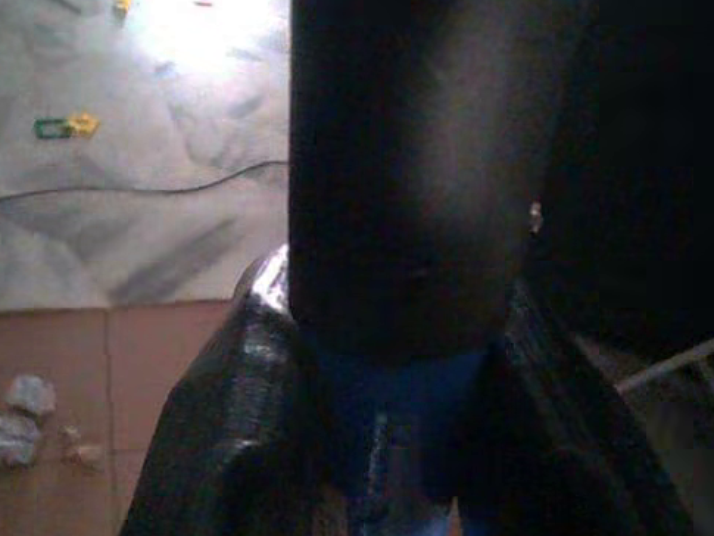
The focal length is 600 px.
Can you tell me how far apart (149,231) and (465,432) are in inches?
45.23

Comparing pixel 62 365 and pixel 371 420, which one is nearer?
pixel 371 420

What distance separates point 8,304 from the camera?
0.94 meters

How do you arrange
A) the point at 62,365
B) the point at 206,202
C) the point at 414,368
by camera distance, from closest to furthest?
1. the point at 414,368
2. the point at 62,365
3. the point at 206,202

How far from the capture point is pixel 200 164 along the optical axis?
1.32m

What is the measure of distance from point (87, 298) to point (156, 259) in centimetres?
14.8

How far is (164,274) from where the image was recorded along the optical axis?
1.07 metres

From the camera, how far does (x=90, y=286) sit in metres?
1.01

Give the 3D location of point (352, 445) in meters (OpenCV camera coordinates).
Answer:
(-0.001, 0.021, 0.071)

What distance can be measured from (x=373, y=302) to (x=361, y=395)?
0.48 inches

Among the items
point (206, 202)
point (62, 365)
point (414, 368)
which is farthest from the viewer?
point (206, 202)

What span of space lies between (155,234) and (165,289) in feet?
0.46

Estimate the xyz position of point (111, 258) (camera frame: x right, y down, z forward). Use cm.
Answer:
(-45.1, -1.7, 106.6)

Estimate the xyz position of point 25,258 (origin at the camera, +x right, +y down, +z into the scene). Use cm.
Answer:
(-58.3, -1.6, 101.3)

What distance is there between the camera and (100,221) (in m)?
1.12

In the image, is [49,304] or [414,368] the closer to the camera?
[414,368]

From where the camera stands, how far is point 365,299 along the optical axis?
0.201 ft

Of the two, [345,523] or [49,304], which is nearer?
[345,523]

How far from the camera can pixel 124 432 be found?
86.3 cm

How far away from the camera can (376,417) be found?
0.225 feet

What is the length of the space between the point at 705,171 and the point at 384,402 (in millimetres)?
1043

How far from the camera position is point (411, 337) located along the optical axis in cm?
6.2
